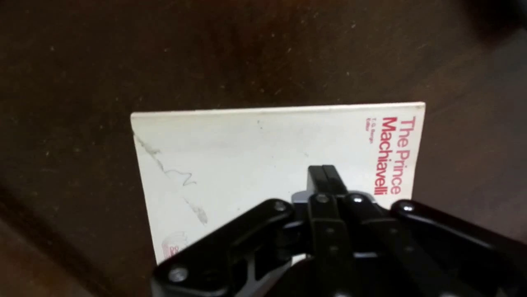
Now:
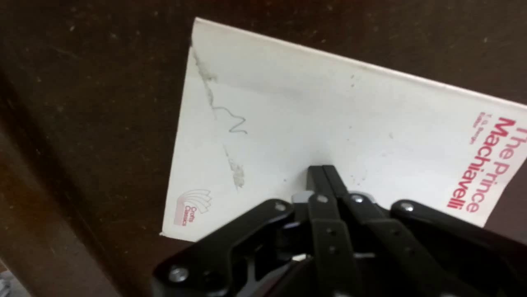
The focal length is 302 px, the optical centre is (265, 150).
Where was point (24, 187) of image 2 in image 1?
[46, 272]
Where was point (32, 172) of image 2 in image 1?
[49, 259]
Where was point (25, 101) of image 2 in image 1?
[30, 210]
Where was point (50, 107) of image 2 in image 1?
[48, 209]
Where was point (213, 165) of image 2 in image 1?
[179, 218]
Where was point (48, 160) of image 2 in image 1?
[59, 246]
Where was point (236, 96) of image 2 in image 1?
[178, 165]
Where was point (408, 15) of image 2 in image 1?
[281, 74]
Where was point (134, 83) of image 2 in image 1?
[102, 177]
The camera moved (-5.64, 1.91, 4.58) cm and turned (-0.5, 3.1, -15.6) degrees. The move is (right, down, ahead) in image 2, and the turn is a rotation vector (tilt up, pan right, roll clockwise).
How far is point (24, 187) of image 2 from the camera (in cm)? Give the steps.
Match in image 1: (46, 272)
Lens distortion: small
Corrected for the turn = (46, 272) rotated by (0.5, -3.1, 15.6) degrees = (-5, 206)
Parallax in x = -5 - 24 = -29 px
Pixels from centre = -5 - 265 = -270 px
Depth = (focal length * move right - pixels from centre * move ahead) / parallax = (302 * (-5.64) - (-270) * 4.58) / (-29) = (-1703.28 - (-1236.6)) / (-29) = -466.68 / (-29) = 16.1 cm
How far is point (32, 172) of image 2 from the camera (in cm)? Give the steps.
Match in image 1: (49, 259)
Lens distortion: small
Corrected for the turn = (49, 259) rotated by (0.5, -3.1, 15.6) degrees = (2, 194)
Parallax in x = 2 - 32 = -30 px
Pixels from centre = 2 - 265 = -263 px
Depth = (focal length * move right - pixels from centre * move ahead) / parallax = (302 * (-5.64) - (-263) * 4.58) / (-30) = (-1703.28 - (-1204.54)) / (-30) = -498.74 / (-30) = 16.6 cm
